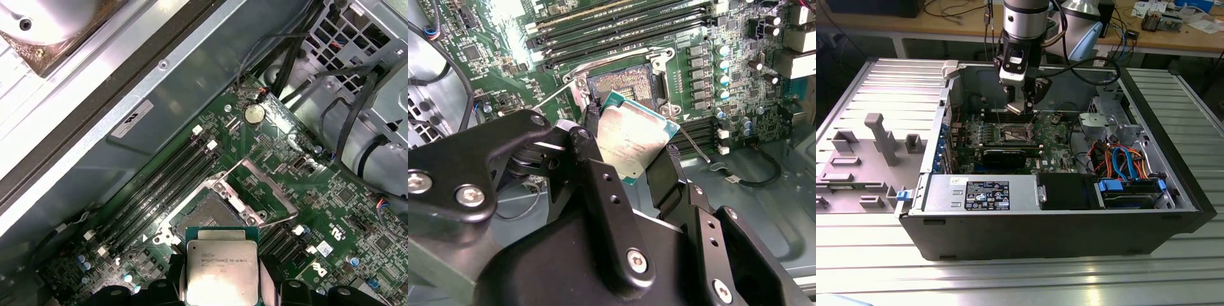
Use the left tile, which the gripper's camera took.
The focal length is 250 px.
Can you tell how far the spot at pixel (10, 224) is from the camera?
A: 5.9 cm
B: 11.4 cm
B
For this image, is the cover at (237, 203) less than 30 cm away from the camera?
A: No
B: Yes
B
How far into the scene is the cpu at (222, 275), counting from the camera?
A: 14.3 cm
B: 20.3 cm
A
